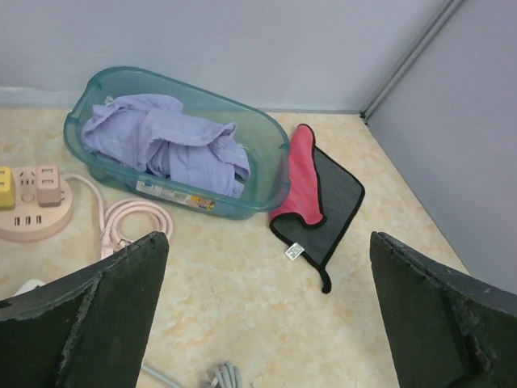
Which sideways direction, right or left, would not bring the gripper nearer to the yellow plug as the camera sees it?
right
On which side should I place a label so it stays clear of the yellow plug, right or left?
right
